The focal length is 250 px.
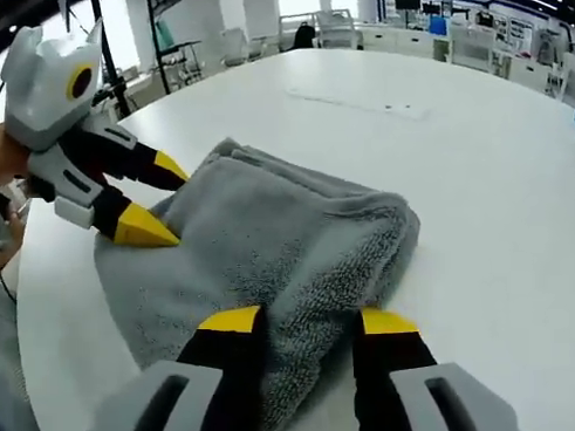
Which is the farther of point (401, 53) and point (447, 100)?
point (401, 53)

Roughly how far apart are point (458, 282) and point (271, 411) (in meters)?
0.14

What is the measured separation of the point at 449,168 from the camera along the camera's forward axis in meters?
0.21

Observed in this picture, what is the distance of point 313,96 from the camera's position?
41.6 centimetres

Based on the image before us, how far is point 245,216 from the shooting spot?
16.0 cm

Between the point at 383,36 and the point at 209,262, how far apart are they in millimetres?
3010

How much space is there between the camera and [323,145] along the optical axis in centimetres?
27.8

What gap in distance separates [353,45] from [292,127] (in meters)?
2.88

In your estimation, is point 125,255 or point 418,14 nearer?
point 125,255

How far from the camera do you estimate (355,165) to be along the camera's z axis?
24.0cm

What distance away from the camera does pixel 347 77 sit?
49.3cm

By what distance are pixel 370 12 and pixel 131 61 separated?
5.97m

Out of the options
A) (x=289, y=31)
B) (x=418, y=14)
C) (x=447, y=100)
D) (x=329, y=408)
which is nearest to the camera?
(x=329, y=408)

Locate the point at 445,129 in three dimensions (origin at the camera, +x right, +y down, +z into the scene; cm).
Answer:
(21.6, -11.5, 27.2)

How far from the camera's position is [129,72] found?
2216 millimetres

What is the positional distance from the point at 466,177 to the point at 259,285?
0.22 metres

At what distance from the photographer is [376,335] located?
0.08 metres

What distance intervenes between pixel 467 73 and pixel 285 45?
2851 millimetres

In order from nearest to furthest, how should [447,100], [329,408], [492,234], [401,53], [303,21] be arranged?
[329,408] → [492,234] → [447,100] → [401,53] → [303,21]

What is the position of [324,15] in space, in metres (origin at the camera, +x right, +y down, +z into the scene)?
(0.435, -2.484, 2.311)

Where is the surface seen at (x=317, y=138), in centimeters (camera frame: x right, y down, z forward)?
(3.7, -9.4, 29.3)

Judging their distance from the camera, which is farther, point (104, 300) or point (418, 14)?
point (418, 14)

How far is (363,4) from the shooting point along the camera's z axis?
14.932 ft
